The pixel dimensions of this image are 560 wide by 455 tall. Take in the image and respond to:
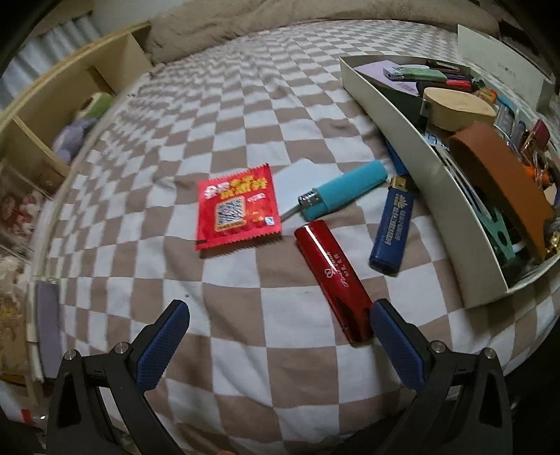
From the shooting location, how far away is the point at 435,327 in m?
0.105

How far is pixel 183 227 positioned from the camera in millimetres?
175

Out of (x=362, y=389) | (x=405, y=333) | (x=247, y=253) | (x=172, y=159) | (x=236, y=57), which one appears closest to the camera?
(x=405, y=333)

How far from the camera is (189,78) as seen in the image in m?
0.394

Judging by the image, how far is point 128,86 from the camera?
1.717 feet

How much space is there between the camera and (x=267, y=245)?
0.507 feet

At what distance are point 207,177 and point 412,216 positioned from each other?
0.189 metres

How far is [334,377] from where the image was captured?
4.26 inches

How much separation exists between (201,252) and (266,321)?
2.89 inches

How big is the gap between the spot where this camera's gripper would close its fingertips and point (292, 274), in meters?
0.018

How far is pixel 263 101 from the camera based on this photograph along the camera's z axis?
25.7 cm

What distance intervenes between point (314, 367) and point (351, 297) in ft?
0.162

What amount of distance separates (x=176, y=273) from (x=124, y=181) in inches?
7.34

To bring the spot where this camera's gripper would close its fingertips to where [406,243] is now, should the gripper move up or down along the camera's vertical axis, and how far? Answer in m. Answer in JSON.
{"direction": "up", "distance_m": 0.031}

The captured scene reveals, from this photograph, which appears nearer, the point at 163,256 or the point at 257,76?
the point at 163,256

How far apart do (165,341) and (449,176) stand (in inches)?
7.26

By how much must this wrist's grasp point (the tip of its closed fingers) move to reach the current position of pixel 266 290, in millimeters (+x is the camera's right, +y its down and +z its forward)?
(-7, -1, 7)

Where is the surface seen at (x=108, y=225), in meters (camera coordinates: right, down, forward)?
(-0.205, -0.015, 0.202)

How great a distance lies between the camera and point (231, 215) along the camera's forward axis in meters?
0.168

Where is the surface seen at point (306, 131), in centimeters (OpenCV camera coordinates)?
(3.1, -11.3, 20.6)

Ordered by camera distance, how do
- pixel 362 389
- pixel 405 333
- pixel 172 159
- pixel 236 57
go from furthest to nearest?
pixel 236 57, pixel 172 159, pixel 362 389, pixel 405 333

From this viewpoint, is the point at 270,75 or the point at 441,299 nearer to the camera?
the point at 441,299

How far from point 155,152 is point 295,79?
0.243m

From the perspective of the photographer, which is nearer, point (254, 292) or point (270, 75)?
point (254, 292)

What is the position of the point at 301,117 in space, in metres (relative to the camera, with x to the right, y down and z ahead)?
(0.028, -0.140, 0.221)

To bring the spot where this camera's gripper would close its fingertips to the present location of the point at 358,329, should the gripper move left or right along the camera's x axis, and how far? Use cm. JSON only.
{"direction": "right", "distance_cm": 4.9}

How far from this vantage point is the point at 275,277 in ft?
0.461
